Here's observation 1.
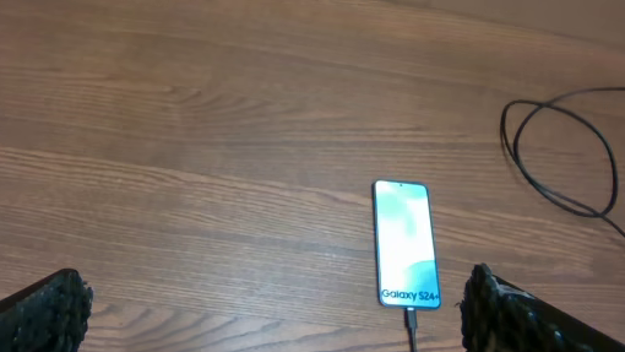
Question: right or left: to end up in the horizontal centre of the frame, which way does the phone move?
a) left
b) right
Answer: a

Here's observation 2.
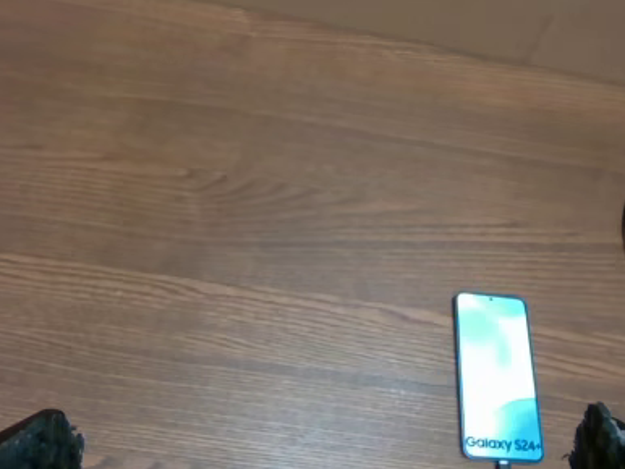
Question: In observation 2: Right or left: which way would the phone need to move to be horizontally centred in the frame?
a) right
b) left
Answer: b

